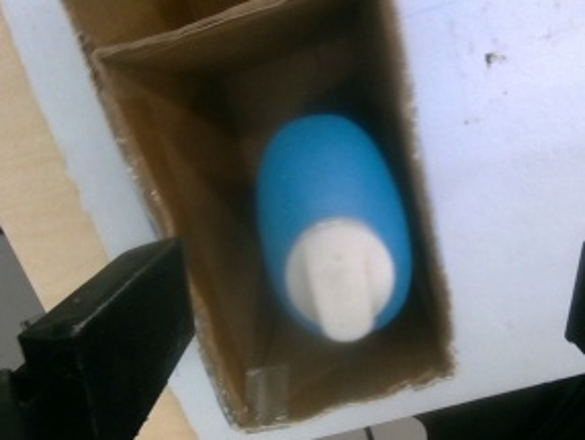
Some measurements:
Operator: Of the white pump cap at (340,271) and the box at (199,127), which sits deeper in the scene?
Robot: The box.
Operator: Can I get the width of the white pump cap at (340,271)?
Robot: ~3.3 centimetres.
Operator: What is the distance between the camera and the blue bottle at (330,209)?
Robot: ~14.7 centimetres.
